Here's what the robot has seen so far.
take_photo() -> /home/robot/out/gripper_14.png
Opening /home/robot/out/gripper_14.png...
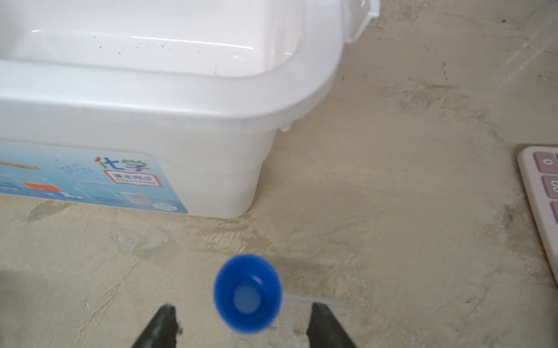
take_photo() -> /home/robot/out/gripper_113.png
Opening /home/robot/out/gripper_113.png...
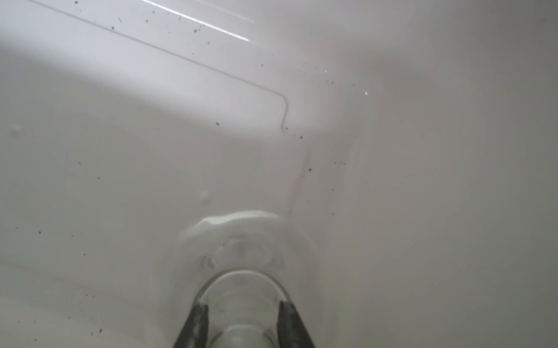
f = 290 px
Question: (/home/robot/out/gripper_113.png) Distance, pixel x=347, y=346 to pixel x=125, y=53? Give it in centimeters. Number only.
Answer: 21.3

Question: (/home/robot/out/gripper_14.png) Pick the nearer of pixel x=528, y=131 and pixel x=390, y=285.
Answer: pixel x=390, y=285

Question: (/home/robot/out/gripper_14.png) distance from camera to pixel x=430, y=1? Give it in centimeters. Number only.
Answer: 38.5

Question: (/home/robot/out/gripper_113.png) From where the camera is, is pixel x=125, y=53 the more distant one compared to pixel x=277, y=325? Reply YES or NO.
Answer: YES.

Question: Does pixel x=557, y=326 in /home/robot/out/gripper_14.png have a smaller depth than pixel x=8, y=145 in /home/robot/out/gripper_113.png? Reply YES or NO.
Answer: NO.

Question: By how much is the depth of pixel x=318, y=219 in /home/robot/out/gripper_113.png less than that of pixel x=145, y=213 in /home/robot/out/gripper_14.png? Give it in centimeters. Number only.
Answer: 5.0

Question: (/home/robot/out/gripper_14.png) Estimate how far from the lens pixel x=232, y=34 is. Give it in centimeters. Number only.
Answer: 29.7

